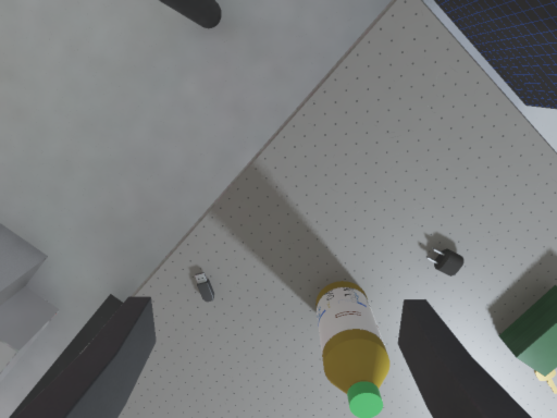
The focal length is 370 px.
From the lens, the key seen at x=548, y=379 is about 0.50 m away.
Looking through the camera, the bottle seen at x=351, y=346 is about 0.36 m away.
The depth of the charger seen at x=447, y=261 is 0.43 m.
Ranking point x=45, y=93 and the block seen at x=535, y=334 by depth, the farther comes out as point x=45, y=93.
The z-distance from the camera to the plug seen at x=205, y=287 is 0.46 m.
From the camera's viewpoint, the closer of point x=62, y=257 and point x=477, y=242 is point x=477, y=242.
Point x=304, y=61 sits 1.23 m from the camera.
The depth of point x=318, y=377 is 0.52 m.
